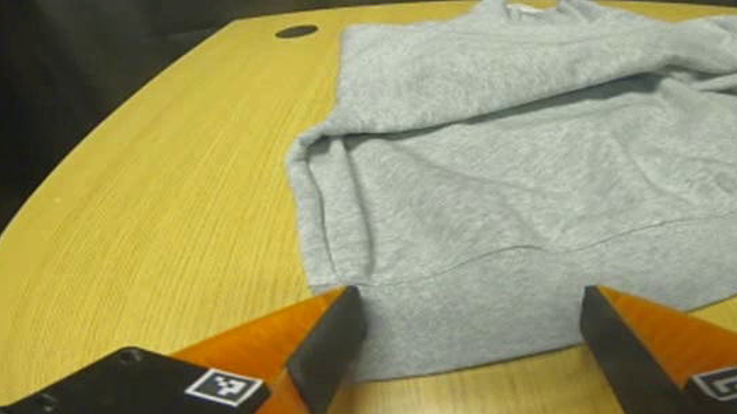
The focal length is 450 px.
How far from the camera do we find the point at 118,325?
163 millimetres

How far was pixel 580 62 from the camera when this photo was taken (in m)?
0.255

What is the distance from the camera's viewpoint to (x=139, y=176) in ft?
0.859

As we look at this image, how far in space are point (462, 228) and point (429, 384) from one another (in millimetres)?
75

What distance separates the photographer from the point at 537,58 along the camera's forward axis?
0.265 metres

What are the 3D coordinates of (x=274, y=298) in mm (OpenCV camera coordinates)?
(-39, 42, 172)

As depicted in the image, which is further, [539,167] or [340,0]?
[340,0]

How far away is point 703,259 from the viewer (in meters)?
0.137

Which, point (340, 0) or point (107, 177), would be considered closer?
point (107, 177)

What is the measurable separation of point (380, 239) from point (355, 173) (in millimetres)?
54

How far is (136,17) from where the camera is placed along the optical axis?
58.9cm

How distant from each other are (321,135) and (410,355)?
15.7 cm

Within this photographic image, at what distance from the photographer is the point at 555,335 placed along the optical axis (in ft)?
0.444

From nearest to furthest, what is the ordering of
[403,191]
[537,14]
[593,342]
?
[593,342] < [403,191] < [537,14]

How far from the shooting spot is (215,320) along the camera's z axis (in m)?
0.165

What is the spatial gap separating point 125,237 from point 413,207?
15.4cm

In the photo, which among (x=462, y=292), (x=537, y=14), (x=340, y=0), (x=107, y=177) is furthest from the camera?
(x=340, y=0)

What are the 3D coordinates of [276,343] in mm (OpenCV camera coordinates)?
(-27, 43, 114)

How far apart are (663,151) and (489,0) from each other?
35.0cm

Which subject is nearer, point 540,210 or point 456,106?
point 540,210

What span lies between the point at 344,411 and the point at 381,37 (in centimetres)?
38.2

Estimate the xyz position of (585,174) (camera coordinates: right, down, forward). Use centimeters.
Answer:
(10.5, -1.6, 19.3)

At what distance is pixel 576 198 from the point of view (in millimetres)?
183
